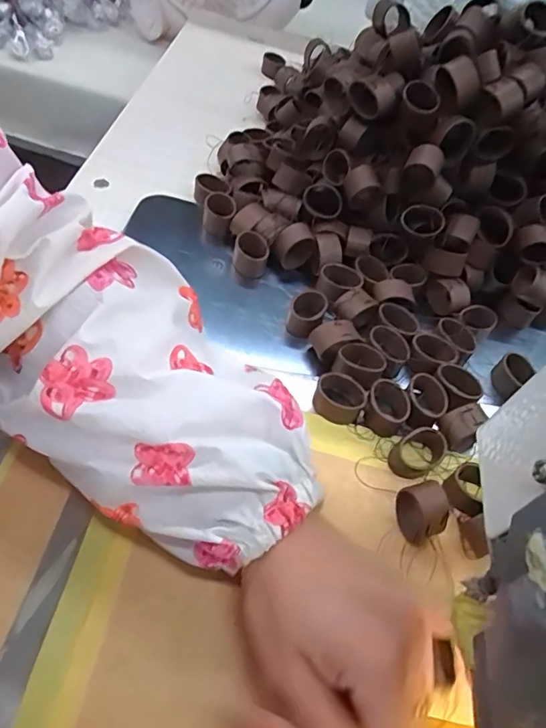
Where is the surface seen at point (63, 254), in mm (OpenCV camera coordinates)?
(-101, -53, 248)

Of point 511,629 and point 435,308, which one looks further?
point 435,308

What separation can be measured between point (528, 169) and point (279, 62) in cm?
33.1

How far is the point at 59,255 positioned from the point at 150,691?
201mm

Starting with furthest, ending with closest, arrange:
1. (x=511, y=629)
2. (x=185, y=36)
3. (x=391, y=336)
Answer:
(x=185, y=36)
(x=391, y=336)
(x=511, y=629)

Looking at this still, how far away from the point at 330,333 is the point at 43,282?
17.8 centimetres

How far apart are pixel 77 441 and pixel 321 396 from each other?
14.4cm

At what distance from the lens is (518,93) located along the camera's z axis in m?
0.356

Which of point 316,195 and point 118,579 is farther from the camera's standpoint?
point 316,195

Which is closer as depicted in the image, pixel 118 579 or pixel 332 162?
pixel 118 579

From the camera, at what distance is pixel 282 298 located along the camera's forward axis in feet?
1.255

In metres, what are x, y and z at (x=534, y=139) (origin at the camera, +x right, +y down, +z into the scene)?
(0.194, -0.166, 0.380)

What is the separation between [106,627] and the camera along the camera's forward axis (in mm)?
232

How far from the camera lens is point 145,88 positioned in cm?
64.4

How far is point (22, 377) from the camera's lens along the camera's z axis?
0.854 ft

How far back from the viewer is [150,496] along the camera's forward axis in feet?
0.752

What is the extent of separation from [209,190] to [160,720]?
0.354 meters

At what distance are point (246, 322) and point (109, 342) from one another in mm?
140

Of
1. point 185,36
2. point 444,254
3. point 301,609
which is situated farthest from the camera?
point 185,36

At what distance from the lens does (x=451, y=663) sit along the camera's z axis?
23.1cm

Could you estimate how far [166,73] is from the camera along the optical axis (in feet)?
2.086

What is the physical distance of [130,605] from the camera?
238 mm

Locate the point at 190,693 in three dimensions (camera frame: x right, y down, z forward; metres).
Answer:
(-0.036, 0.144, 0.224)
